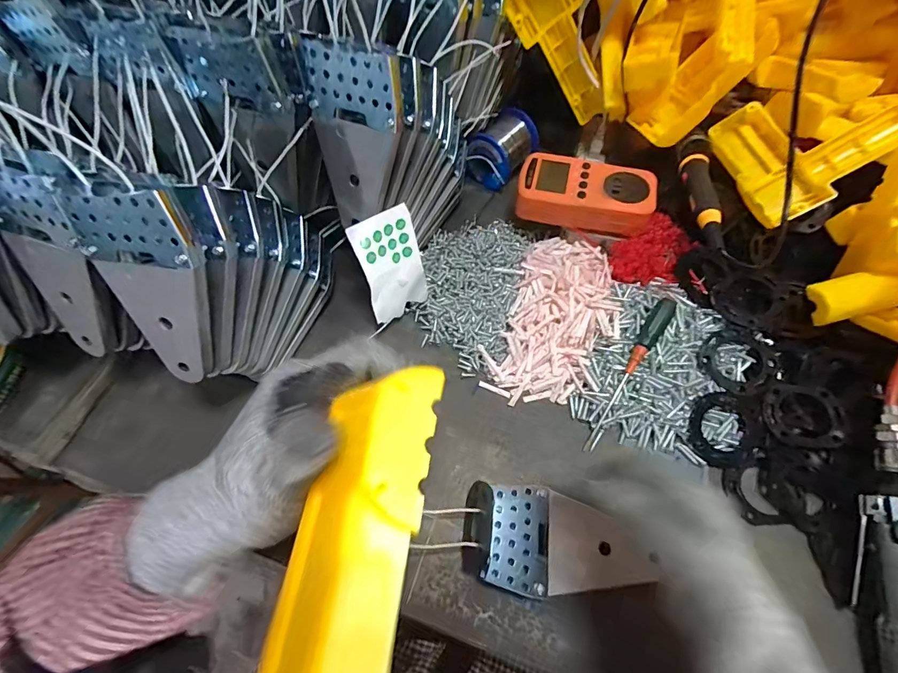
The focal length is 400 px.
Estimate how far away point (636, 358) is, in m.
0.335
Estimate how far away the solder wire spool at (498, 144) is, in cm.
45.4
